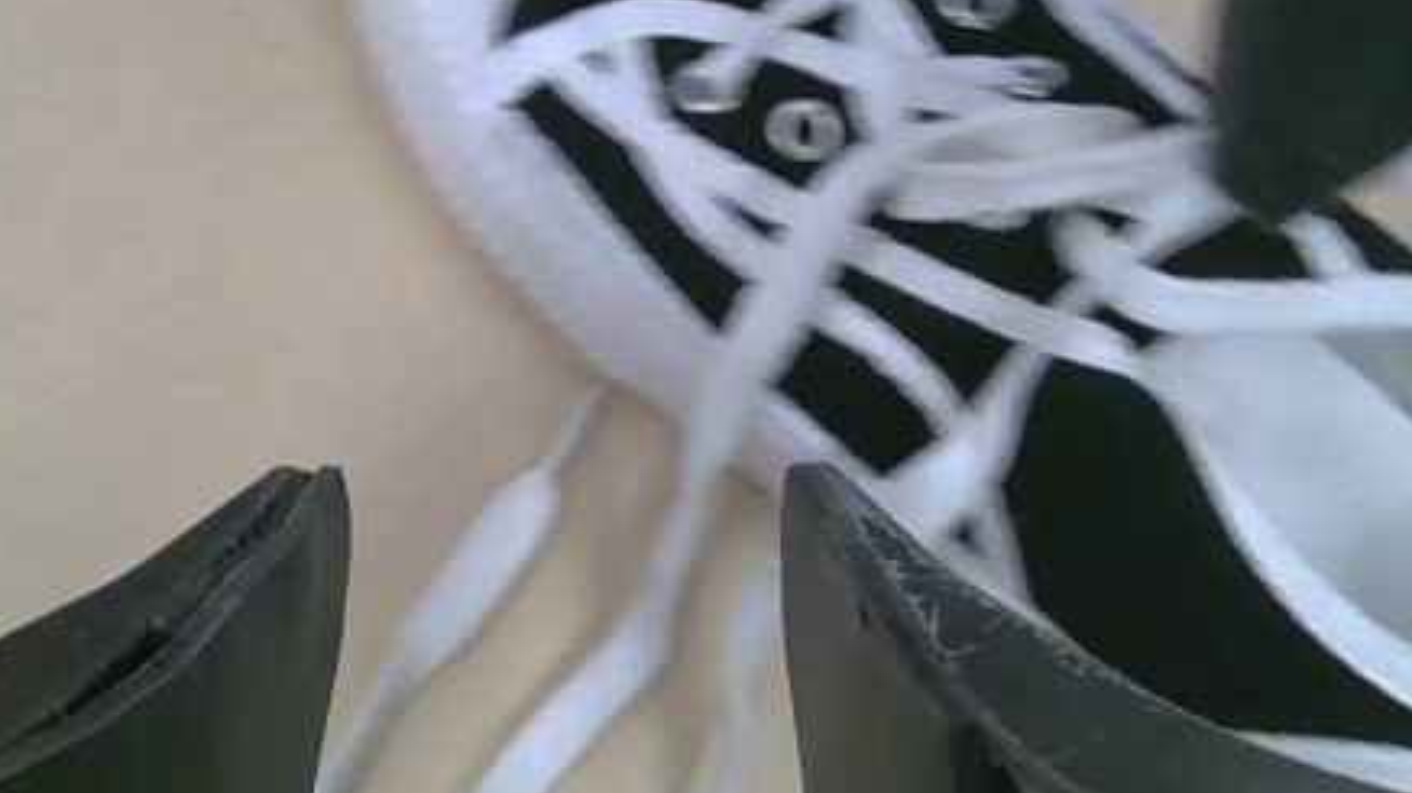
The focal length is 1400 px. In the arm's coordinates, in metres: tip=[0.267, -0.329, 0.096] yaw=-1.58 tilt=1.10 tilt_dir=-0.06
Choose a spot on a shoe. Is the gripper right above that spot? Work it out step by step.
Shoe: at (808, 127)
Going straight down, the gripper lands at: (524, 548)
Gap right in the picture: about 0.035 m
Gap up in the picture: about 0.056 m
Picture right, in the arm's axes = (cos(yaw), sin(yaw)) = (cos(-1.58), sin(-1.58)) = (-0.009, -1.000)
Picture up, in the arm's axes = (-sin(yaw), cos(yaw)) = (1.000, -0.009)
Move = gap right * picture right + gap up * picture up = 0.035 * (-0.009, -1.000) + 0.056 * (1.000, -0.009) = (0.056, -0.036) m
Target = tip + move = (0.267, -0.329) + (0.056, -0.036) = (0.323, -0.365) m
Distance to move = sqrt(0.056^2 + (-0.036)^2) = 0.067 m
Lined up (within 0.02 m)? 0.067 >= 0.02, so no
